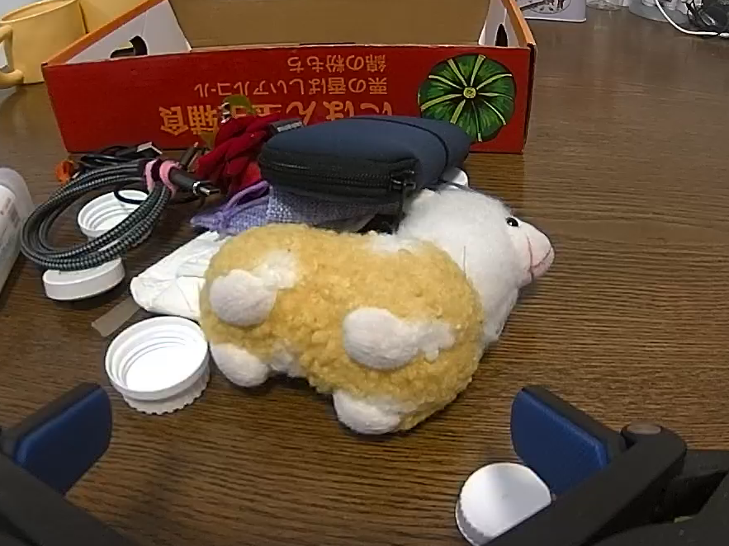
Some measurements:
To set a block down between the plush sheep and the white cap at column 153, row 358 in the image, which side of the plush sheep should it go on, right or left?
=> left
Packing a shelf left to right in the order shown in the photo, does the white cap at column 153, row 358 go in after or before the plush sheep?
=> before
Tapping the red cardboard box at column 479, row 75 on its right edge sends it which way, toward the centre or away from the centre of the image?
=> toward the centre
